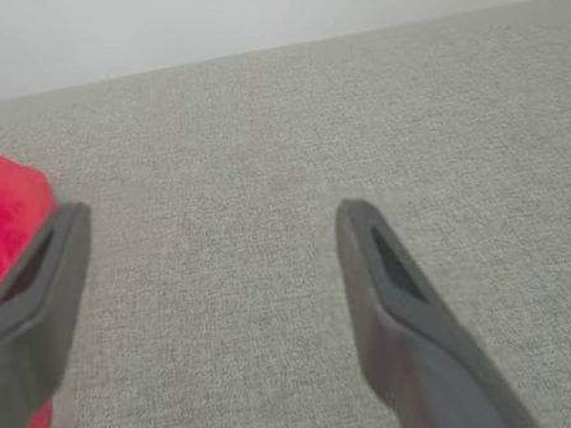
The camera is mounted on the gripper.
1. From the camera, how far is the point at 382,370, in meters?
0.089 m
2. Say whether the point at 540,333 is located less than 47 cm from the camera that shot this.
yes
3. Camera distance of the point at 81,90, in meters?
0.395 m
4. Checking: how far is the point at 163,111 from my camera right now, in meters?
0.340 m
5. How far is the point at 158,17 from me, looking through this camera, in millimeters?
529 mm
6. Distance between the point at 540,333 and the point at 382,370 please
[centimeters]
13.0 cm
